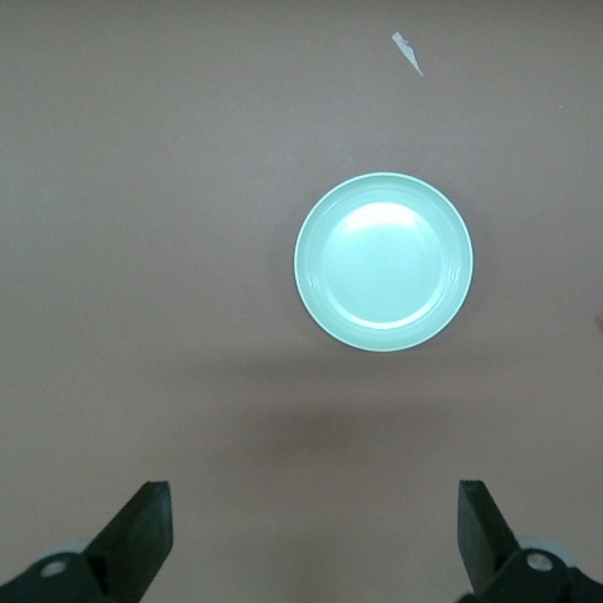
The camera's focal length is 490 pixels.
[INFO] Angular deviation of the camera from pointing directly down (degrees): 8 deg
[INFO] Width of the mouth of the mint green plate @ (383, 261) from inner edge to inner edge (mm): 186 mm
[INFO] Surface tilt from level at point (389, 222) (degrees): 0 deg
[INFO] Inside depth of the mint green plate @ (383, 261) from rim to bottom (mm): 19 mm
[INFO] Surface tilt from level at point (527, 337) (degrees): 0 deg
